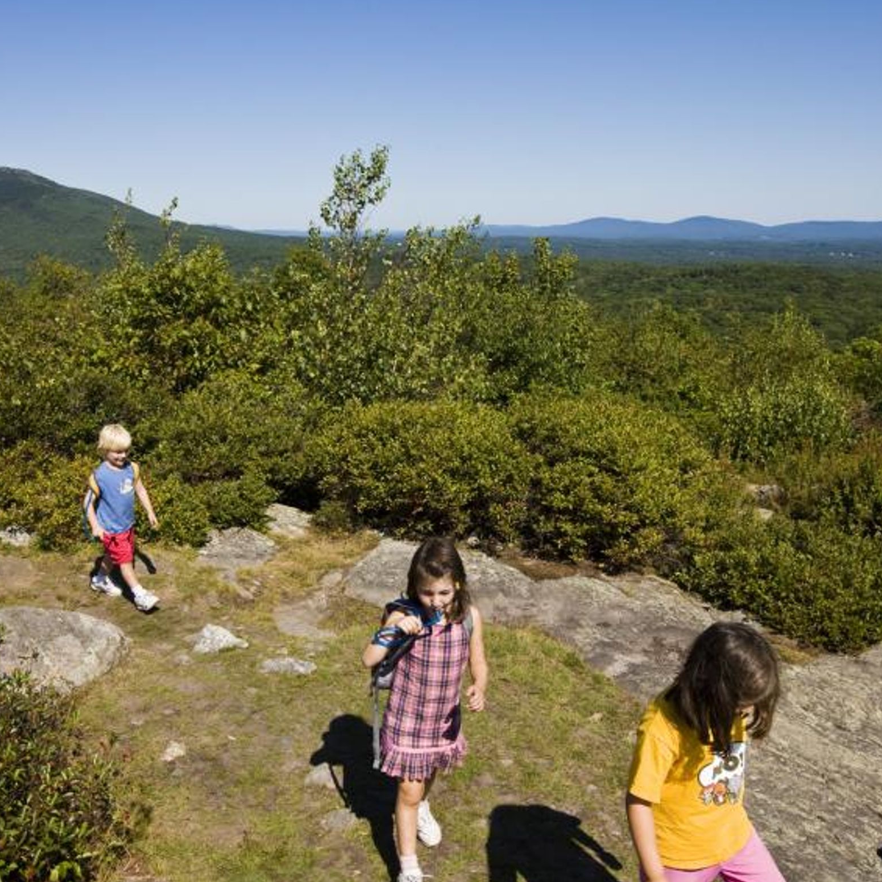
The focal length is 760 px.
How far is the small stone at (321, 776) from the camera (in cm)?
661.5
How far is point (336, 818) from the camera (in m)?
6.09
